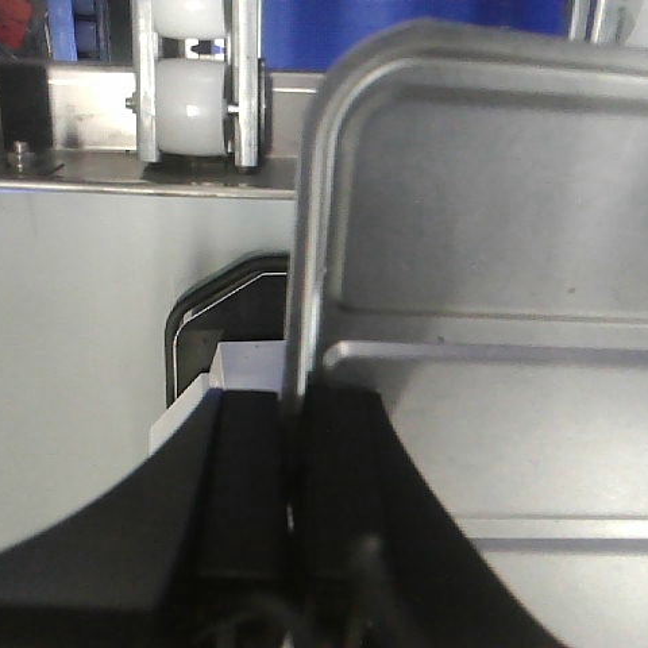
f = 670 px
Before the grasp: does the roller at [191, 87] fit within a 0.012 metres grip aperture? no
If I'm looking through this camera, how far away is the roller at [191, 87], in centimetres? 21.5
